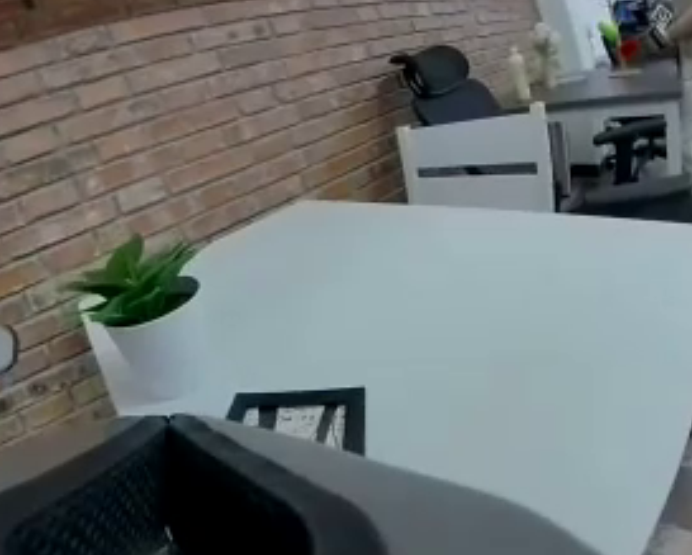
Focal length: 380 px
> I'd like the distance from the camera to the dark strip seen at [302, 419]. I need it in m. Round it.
Somewhere near 0.32 metres.
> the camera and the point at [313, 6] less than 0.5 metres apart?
no
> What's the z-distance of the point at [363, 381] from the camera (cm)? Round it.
The point at [363, 381] sits about 36 centimetres away.
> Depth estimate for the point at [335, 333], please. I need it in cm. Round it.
Approximately 44 centimetres.
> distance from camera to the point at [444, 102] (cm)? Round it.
Roughly 114 centimetres.
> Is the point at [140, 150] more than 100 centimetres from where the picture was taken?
no
